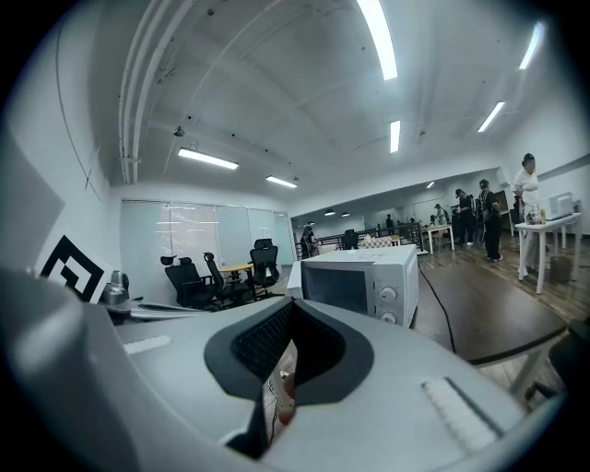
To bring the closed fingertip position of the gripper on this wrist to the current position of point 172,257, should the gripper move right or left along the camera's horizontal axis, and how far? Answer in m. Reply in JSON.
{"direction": "left", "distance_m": 2.310}

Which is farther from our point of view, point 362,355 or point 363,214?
point 363,214

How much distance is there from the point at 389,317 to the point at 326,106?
3.423 meters

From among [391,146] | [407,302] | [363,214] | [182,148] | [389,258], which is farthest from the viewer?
[363,214]

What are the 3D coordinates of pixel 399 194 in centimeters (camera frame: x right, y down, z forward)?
(405.4, -148.0, 460.0)

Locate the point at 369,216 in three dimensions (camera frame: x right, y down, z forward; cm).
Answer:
(293.9, -63.2, 516.6)

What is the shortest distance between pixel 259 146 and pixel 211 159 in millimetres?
1525

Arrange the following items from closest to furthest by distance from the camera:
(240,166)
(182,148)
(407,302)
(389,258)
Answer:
(407,302) < (389,258) < (182,148) < (240,166)

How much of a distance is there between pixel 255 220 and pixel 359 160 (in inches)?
156.55

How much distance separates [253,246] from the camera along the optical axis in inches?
160.41

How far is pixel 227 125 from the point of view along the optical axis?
232.4 cm

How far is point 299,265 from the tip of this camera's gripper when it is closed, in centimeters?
41.7

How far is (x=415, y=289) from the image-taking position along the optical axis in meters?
0.379

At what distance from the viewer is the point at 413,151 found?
3.177 meters

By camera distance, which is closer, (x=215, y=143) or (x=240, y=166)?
(x=215, y=143)

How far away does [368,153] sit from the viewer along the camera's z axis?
12.683 ft

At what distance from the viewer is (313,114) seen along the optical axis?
244.4 cm

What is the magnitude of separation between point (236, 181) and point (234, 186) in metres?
0.212

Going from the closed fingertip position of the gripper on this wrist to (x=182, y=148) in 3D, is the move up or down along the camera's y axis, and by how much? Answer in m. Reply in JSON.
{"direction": "up", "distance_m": 1.393}

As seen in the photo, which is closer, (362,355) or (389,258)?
(362,355)

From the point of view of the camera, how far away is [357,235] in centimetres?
370.9

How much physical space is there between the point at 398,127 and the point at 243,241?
4.476 metres

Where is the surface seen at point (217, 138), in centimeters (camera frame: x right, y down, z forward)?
(-167.7, -199.9, 242.9)

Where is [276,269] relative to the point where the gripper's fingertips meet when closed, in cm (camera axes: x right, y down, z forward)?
(-35.1, 64.5, 241.2)

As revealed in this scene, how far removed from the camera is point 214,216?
330.6 cm

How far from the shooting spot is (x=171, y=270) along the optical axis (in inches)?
74.00

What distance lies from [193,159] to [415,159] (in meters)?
6.191
